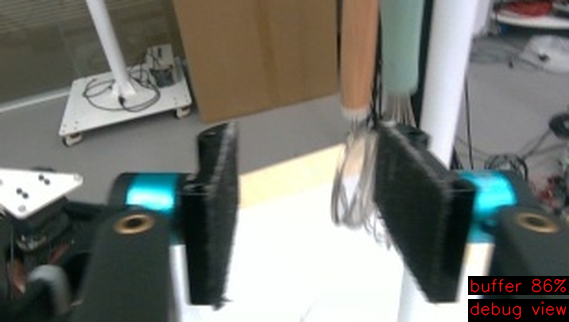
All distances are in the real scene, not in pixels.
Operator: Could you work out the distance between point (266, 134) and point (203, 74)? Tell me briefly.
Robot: I get 0.41 metres.
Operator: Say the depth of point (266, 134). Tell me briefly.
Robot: It's roughly 1.87 metres from the lens.
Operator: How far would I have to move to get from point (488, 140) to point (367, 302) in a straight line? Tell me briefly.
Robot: That's roughly 1.48 metres.
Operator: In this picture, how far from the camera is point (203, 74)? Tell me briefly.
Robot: Estimated at 1.83 metres.
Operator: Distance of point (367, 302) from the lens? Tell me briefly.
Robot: Roughly 0.46 metres.
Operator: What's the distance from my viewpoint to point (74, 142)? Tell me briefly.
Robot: Roughly 1.94 metres from the viewpoint.
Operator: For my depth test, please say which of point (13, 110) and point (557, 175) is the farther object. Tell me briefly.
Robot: The farther one is point (13, 110).
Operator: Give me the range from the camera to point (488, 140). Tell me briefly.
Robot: About 1.70 metres from the camera.
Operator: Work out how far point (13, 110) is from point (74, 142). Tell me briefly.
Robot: ~0.69 metres
